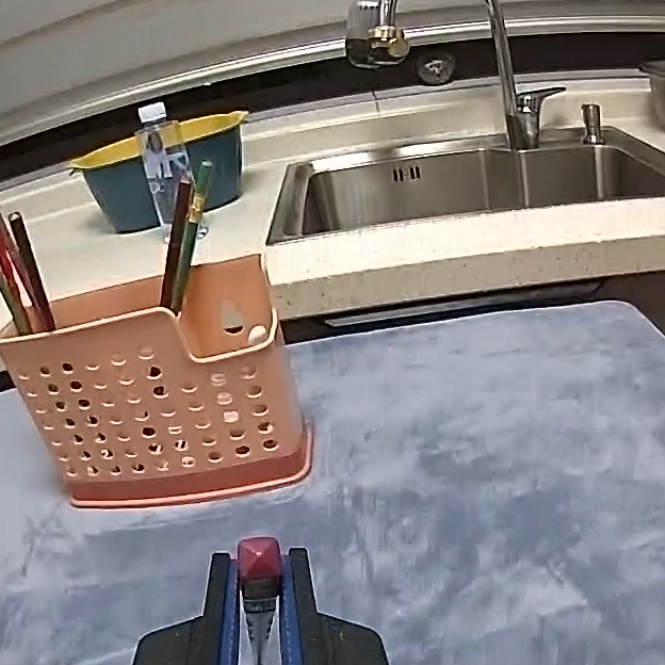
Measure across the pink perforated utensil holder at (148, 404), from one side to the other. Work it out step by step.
True size ≈ 15.6 cm
Edges: (126, 283), (182, 502)
Size in the image = √((182 − 126)² + (502 − 283)²) = 226 px
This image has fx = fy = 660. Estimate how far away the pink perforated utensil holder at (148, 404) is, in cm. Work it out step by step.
Distance = focal length × true size / size in the image = 660 × 15.6 / 226 = 45.6 cm
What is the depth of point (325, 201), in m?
1.040
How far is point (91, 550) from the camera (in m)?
0.428
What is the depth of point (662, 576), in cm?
28.5
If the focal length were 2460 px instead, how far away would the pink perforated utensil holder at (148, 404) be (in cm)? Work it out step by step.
Distance = focal length × true size / size in the image = 2460 × 15.6 / 226 = 169.8 cm
